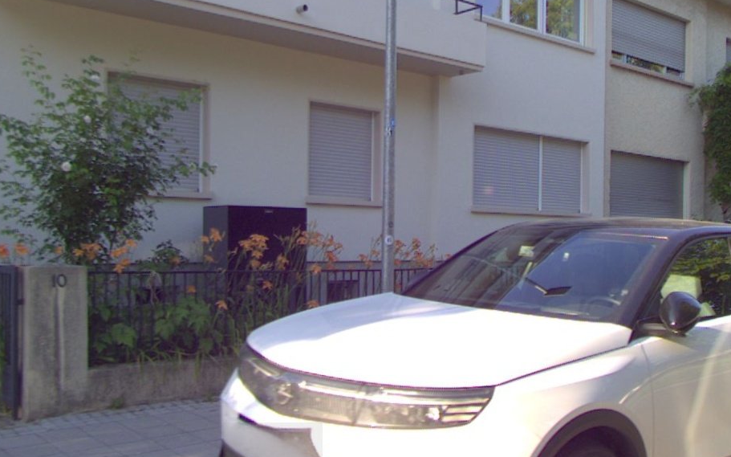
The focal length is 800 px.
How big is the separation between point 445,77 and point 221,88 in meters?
3.98

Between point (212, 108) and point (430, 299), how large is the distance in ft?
22.3

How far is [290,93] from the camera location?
11.0 m

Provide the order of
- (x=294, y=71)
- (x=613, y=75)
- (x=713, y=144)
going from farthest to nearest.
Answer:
(x=713, y=144)
(x=613, y=75)
(x=294, y=71)

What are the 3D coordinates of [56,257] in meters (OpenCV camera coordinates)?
(-2.83, 0.26, 7.34)

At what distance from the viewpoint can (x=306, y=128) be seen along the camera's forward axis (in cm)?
1118

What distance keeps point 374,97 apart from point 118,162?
16.6 ft

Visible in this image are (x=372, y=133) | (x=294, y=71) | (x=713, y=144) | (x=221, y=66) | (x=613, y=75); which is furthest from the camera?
(x=713, y=144)

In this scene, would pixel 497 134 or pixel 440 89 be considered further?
pixel 497 134

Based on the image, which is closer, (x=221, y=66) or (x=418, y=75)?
(x=221, y=66)

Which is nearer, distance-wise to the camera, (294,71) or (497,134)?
(294,71)

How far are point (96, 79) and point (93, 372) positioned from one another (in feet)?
9.59

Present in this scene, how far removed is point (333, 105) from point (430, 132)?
1.85 meters

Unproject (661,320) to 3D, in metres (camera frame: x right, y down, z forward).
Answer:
(1.35, 0.41, 3.61)

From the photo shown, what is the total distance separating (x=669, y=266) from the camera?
383 centimetres

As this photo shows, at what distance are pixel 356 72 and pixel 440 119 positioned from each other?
1.70m

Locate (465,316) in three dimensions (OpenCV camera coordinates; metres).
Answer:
(0.46, 0.39, 3.63)

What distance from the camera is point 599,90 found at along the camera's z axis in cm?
1545

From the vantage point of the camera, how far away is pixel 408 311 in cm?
377

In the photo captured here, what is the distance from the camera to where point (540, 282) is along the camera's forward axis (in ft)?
17.7

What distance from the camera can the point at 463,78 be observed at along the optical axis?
42.5 feet

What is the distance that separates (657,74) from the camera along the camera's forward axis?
1710 cm

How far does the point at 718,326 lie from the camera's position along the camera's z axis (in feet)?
12.9
